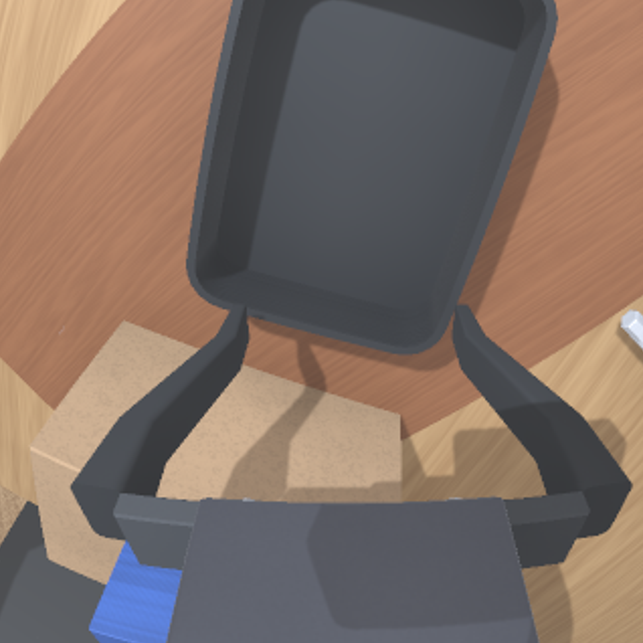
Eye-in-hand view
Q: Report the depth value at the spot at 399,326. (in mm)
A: 179
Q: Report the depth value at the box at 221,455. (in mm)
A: 173
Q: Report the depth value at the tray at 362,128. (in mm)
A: 156
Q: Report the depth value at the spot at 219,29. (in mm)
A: 147
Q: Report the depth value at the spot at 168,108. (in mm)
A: 163
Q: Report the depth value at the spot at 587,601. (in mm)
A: 301
